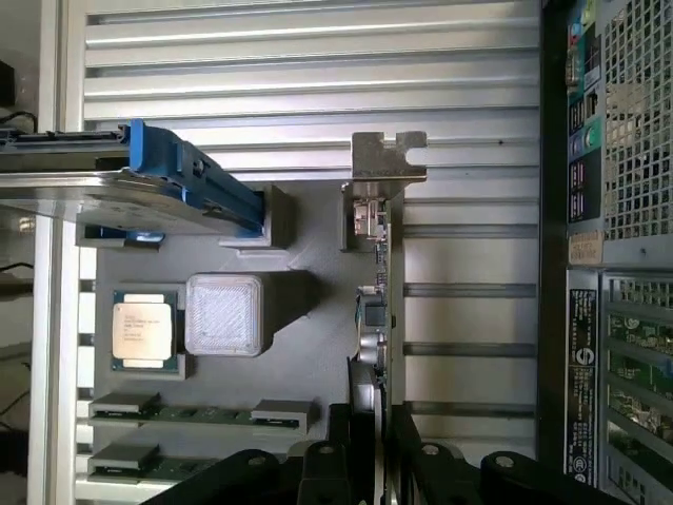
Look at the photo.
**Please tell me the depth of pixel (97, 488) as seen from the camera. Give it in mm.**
Close to 297 millimeters.

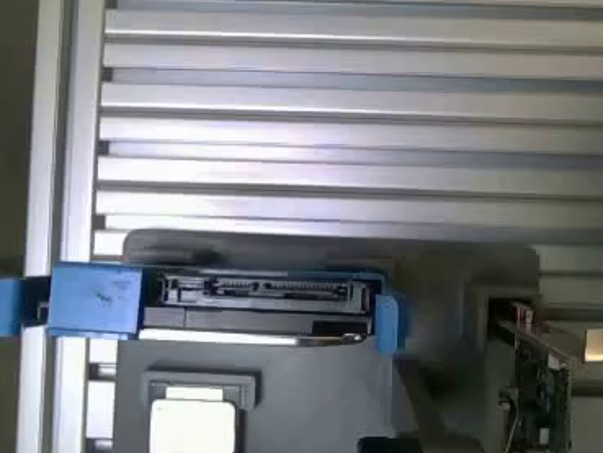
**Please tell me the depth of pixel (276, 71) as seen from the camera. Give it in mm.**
Close to 350 millimeters.

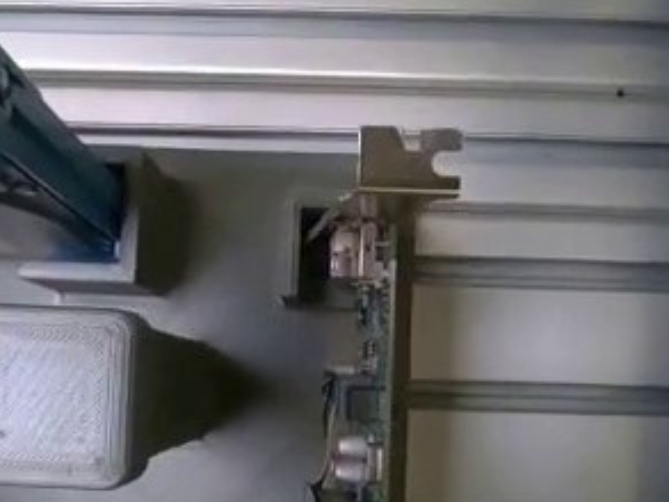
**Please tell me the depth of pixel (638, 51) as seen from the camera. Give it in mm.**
Close to 302 millimeters.

